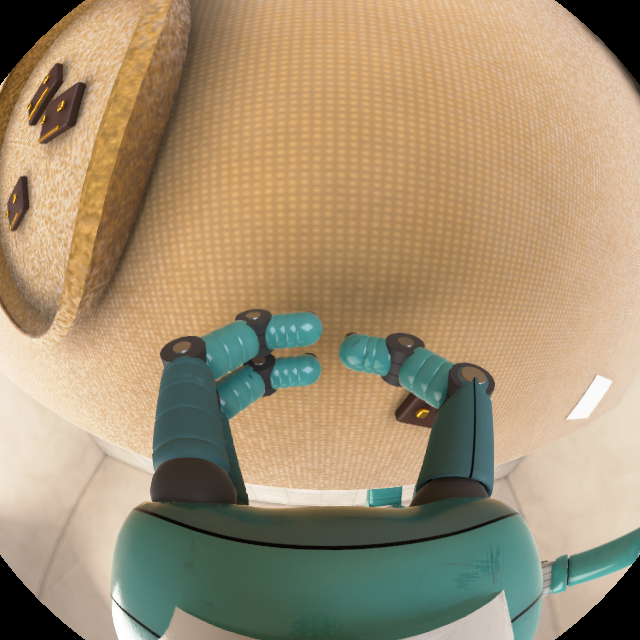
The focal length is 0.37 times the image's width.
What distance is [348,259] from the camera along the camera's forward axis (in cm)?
11.7

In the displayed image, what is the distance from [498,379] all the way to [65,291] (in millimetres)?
303

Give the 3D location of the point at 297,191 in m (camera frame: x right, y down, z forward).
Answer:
(-0.011, -0.061, 0.102)

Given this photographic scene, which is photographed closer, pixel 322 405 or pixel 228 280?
pixel 228 280

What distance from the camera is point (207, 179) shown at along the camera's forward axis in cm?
9.8

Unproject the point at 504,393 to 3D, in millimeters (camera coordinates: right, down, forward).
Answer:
(161, 64, 159)

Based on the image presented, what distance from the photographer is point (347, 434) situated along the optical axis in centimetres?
17.6

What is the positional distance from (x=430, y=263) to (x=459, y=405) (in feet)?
0.258

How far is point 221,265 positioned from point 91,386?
0.238 m

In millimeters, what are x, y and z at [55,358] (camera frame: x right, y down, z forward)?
(-333, 48, 164)

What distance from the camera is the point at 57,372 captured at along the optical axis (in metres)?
0.175

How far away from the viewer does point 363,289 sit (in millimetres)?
123

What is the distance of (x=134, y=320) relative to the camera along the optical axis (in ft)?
0.444

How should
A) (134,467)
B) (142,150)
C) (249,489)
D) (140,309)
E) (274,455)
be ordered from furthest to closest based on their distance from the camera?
(134,467) > (249,489) > (274,455) > (140,309) > (142,150)

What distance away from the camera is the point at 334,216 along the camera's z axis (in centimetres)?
10.8

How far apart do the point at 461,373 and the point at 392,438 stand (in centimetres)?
13.0

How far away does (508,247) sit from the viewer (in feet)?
0.354

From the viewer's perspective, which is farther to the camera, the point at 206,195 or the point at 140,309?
the point at 140,309

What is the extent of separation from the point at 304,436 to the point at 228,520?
0.165m

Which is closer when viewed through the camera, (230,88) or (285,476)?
(230,88)

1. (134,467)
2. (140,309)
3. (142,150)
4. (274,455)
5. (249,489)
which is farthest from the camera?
(134,467)

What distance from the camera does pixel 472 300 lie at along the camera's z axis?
124 mm

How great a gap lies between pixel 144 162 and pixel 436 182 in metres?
0.149
